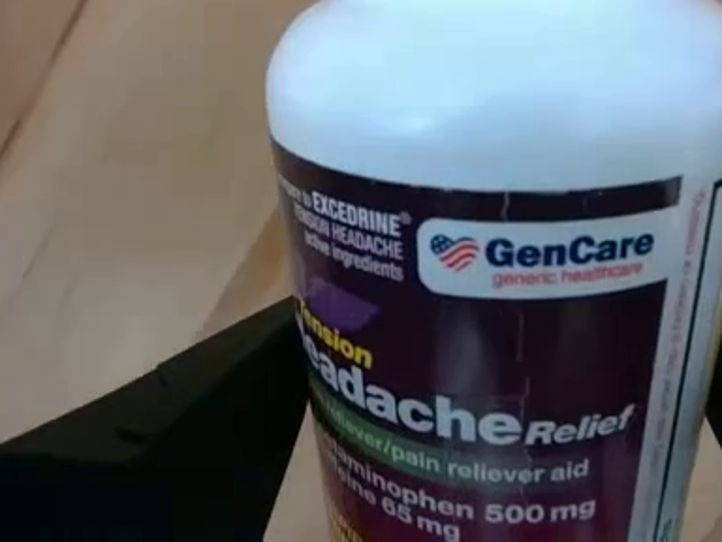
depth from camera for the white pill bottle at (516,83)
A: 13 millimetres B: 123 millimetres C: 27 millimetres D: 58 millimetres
D
